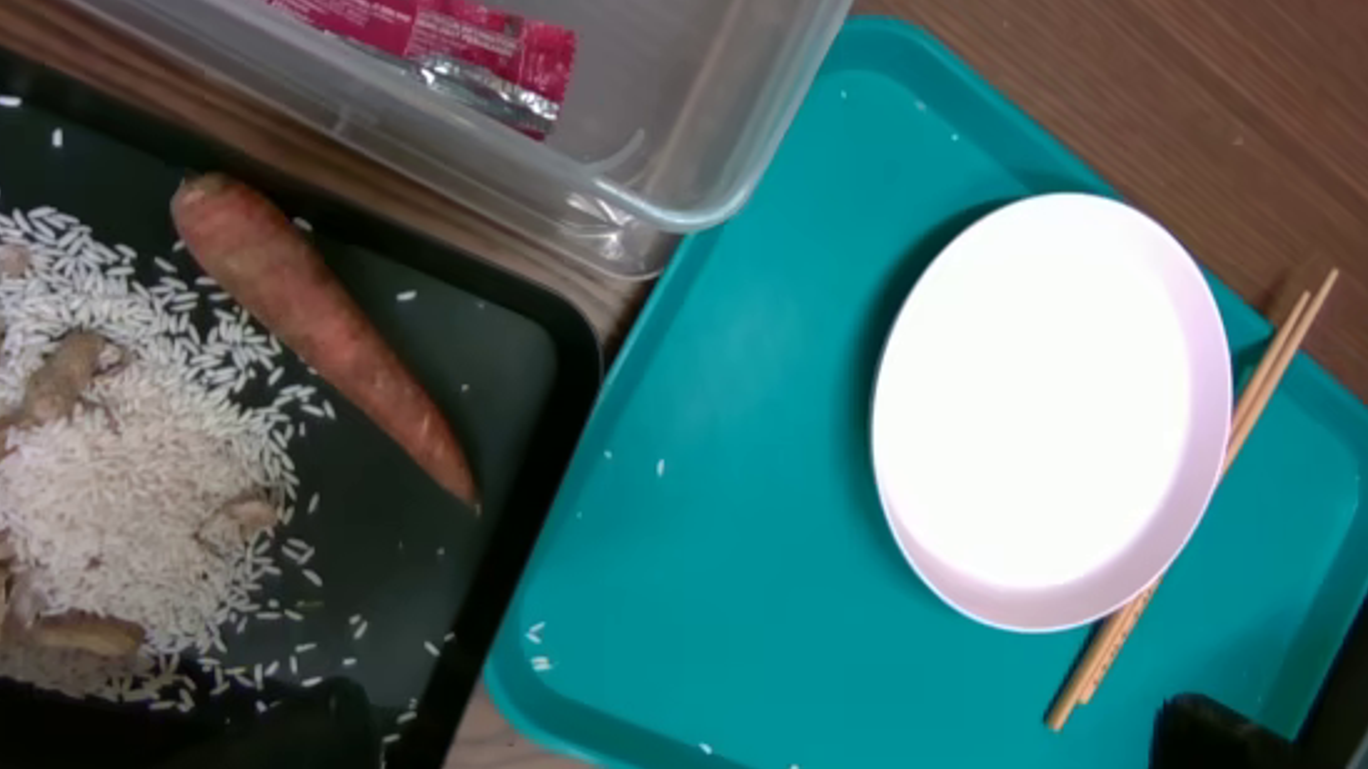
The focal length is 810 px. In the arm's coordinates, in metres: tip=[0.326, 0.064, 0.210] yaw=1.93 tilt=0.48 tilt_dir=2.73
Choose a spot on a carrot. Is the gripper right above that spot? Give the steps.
Carrot: at (250, 248)
Spot straight below the gripper: (568, 465)
Gap right in the picture ≈ -0.091 m
Gap up in the picture ≈ 0.070 m
Picture right, in the arm's axes = (cos(yaw), sin(yaw)) = (cos(1.93), sin(1.93)) = (-0.352, 0.936)
Picture up, in the arm's axes = (-sin(yaw), cos(yaw)) = (-0.936, -0.352)
Move = gap right × picture right + gap up × picture up = -0.091 × (-0.352, 0.936) + 0.070 × (-0.936, -0.352) = (-0.033, -0.110) m
New position = tip + move = (0.326, 0.064) + (-0.033, -0.110) = (0.293, -0.046) m
Length of the move = √((-0.033)² + (-0.110)²) = 0.115 m
Lined up (within 0.02 m)? 0.115 ≥ 0.02, so no
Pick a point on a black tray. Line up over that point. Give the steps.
Black tray: at (490, 333)
Spot straight below the gripper: (568, 465)
Gap right in the picture ≈ -0.025 m
Gap up in the picture ≈ 0.047 m
Picture right, in the arm's axes = (cos(yaw), sin(yaw)) = (cos(1.93), sin(1.93)) = (-0.352, 0.936)
Picture up, in the arm's axes = (-sin(yaw), cos(yaw)) = (-0.936, -0.352)
Move = gap right × picture right + gap up × picture up = -0.025 × (-0.352, 0.936) + 0.047 × (-0.936, -0.352) = (-0.035, -0.040) m
New position = tip + move = (0.326, 0.064) + (-0.035, -0.040) = (0.291, 0.024) m
Length of the move = √((-0.035)² + (-0.040)²) = 0.053 m
Lined up already (within 0.02 m)? 0.053 ≥ 0.02, so no
